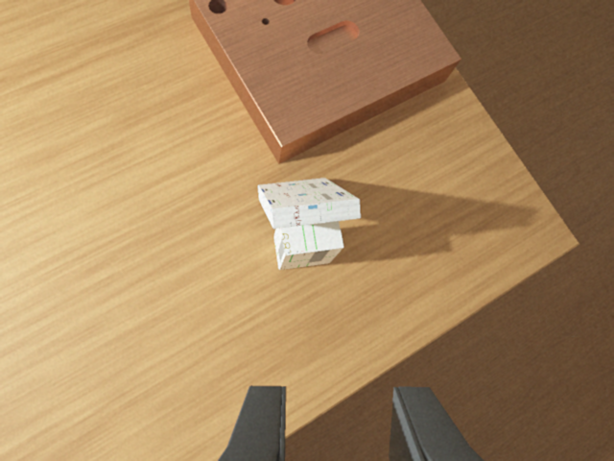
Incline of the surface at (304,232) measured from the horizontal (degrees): 0°
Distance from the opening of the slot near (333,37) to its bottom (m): 0.008 meters
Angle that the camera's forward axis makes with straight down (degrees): 16°
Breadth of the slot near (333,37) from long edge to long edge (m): 0.024 meters
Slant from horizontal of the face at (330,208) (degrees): 28°
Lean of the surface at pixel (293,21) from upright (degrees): 90°
